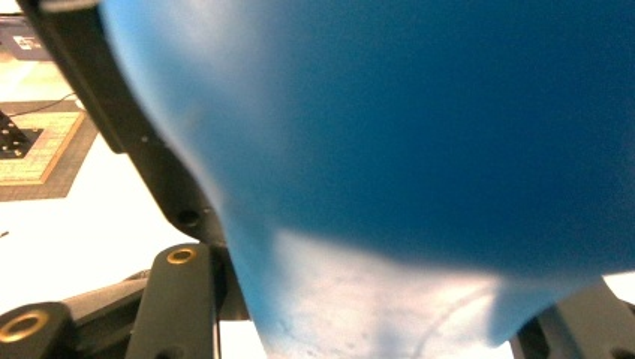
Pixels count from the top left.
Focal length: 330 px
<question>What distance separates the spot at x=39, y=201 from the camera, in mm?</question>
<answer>1094mm</answer>
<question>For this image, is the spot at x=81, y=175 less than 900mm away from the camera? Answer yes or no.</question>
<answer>no</answer>
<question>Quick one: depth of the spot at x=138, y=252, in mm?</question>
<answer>999mm</answer>
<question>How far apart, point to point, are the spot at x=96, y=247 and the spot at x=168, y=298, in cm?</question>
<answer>114.8cm</answer>
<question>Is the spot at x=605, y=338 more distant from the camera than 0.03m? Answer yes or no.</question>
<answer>yes</answer>
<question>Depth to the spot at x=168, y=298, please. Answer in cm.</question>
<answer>6.9cm</answer>
